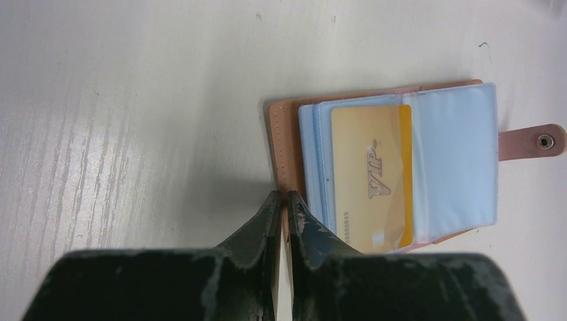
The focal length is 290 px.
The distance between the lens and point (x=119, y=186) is 125 millimeters.
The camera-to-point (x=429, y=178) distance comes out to 174 millimeters.
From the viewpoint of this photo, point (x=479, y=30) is 204 millimeters away.
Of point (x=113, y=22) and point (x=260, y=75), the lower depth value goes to point (x=113, y=22).
